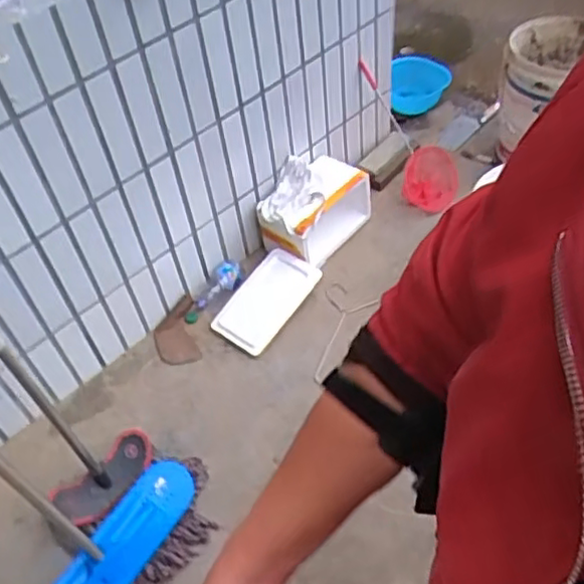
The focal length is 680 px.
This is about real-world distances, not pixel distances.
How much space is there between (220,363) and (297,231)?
0.359 metres

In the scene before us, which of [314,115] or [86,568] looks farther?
[314,115]

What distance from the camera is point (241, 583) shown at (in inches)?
19.00

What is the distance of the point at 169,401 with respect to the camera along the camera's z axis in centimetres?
156.5

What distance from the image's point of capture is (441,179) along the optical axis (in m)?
1.715

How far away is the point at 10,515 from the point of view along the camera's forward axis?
57.08 inches

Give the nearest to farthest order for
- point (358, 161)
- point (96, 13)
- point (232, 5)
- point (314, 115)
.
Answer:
1. point (96, 13)
2. point (232, 5)
3. point (314, 115)
4. point (358, 161)

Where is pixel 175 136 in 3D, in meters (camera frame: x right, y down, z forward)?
(-0.237, -0.317, 1.387)

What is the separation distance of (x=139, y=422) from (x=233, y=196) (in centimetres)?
56.6

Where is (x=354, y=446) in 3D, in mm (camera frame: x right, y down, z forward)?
(44, 109, 477)

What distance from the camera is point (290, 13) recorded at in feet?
4.489

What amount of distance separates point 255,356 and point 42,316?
0.485 m

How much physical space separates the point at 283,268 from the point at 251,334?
17.7 cm

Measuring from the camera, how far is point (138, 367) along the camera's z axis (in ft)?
5.390

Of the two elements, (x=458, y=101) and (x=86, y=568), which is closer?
(x=86, y=568)

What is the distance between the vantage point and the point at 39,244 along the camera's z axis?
1345mm

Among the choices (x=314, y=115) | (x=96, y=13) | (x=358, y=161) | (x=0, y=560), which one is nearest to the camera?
(x=96, y=13)

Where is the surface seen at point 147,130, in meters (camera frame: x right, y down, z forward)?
(-0.285, -0.319, 1.344)

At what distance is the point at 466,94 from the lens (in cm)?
192.2

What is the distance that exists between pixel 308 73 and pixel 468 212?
1.205 meters

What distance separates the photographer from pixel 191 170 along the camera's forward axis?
147.3 centimetres

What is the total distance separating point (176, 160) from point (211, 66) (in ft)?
0.683

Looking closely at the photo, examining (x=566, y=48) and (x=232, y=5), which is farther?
(x=566, y=48)
